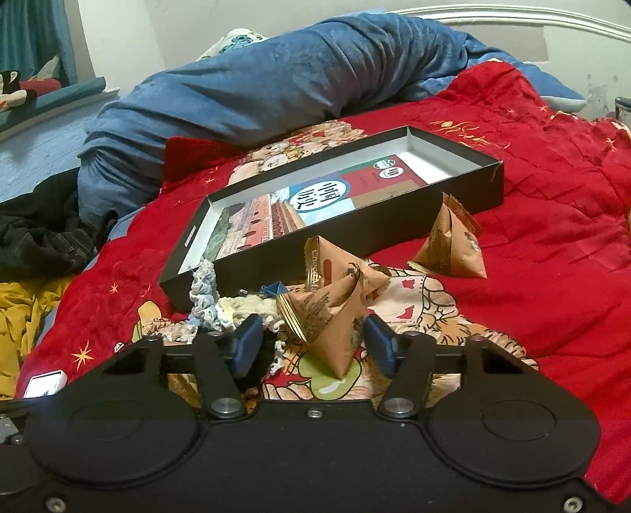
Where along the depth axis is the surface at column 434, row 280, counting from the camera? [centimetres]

18cm

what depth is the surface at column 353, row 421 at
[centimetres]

5cm

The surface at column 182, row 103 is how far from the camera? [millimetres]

621mm

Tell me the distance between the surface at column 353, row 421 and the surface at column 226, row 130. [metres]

0.74m

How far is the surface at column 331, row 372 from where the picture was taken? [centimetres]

16cm

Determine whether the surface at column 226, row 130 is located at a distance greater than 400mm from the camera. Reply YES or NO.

YES

